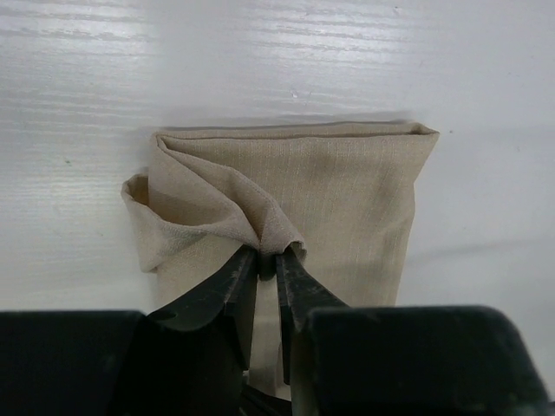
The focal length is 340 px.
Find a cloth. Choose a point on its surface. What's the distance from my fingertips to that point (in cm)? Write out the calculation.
Where the fingertips would meet: pixel (266, 249), depth ≈ 14.9 cm
Cloth: pixel (326, 190), depth ≈ 20.5 cm
Ahead = object depth − fingertip depth = 20.5 − 14.9 = 5.6 cm
Right of the fingertips ≈ 3.4 cm
Down from the fingertips ≈ -3.0 cm
Straight-line distance = √(ahead² + right² + down²) = √(5.6² + 3.4² + (-3.0)²) = 7.2 cm
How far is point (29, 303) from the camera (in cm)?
19.9
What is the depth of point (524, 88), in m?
0.217
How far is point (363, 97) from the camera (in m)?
0.192
